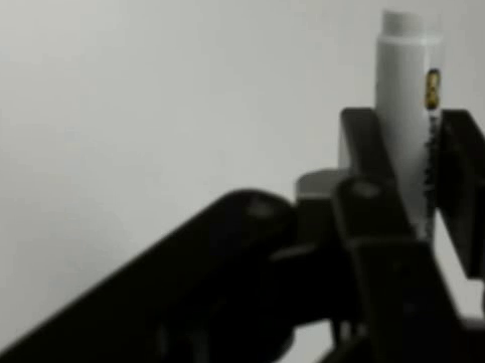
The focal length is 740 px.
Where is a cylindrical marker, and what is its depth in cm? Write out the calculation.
Position in the image: (410, 41)
Edge pixels: (381, 123), (439, 125)
Size in the image = sqrt((439 - 381)**2 + (125 - 123)**2) = 58 px
Actual size ~ 1.3 cm
Distance = focal length * actual size / size in the image = 740 * 1.3 / 58 = 16.6 cm
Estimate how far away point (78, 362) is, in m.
0.087
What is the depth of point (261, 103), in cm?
35.6
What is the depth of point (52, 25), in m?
0.338
